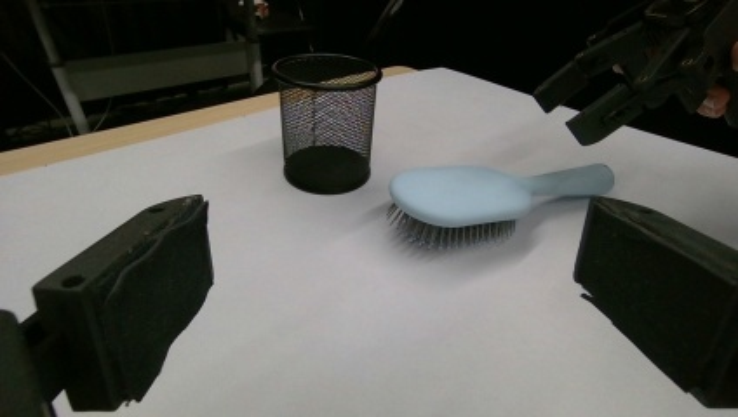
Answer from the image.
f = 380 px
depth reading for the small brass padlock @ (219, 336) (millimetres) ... not found
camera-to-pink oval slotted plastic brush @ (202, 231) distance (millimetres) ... no pink oval slotted plastic brush in view
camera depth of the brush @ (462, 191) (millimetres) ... 288
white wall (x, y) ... no white wall in view
